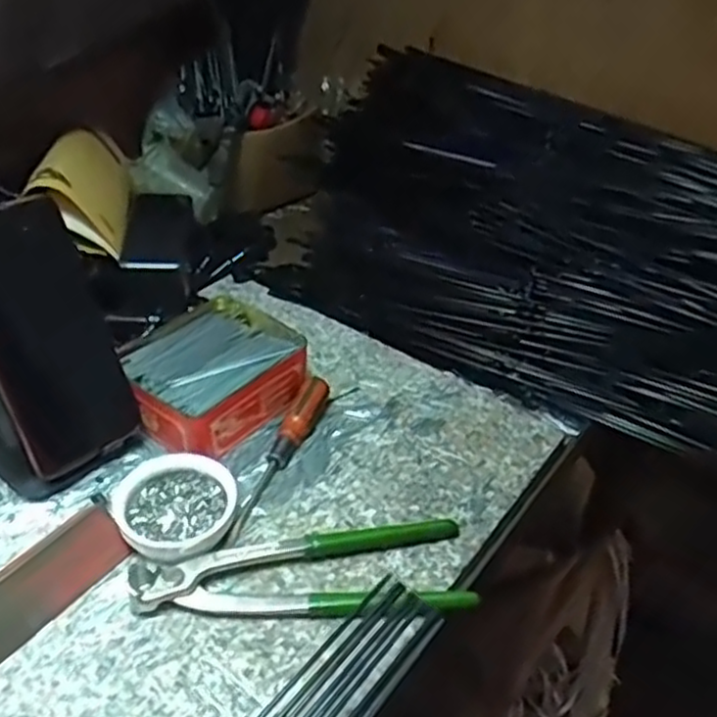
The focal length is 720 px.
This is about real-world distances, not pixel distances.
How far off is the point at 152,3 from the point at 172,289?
0.33 metres

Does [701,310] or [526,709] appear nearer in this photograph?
[701,310]

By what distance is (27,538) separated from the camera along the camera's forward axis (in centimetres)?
45.3

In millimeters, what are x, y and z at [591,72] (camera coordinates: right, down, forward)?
(287, -353, 895)

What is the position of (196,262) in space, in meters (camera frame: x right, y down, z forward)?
(-0.155, -0.092, 0.693)

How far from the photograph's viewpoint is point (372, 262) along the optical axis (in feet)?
2.32

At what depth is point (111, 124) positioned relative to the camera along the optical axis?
2.526 feet

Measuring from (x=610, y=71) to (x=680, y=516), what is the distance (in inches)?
29.78

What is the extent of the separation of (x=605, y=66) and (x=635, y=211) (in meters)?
0.31

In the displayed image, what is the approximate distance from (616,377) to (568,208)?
0.17m

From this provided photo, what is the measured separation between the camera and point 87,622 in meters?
0.41

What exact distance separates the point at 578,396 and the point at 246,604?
325 mm

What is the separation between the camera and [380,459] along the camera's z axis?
52.7cm

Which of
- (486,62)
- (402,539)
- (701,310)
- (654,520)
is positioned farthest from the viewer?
(654,520)

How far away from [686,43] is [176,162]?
0.54 m

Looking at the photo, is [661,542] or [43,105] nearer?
[43,105]

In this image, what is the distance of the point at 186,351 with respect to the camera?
55.8 cm

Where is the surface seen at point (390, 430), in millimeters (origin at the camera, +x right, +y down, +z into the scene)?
(24, 55, 551)

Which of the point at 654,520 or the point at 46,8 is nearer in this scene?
the point at 46,8

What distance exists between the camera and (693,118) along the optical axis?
79.3 cm

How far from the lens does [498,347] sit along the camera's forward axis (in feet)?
2.08

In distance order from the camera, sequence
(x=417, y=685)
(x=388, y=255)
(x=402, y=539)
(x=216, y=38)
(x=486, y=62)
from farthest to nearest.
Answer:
(x=486, y=62)
(x=417, y=685)
(x=216, y=38)
(x=388, y=255)
(x=402, y=539)

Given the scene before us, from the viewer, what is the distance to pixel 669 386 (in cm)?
58.1
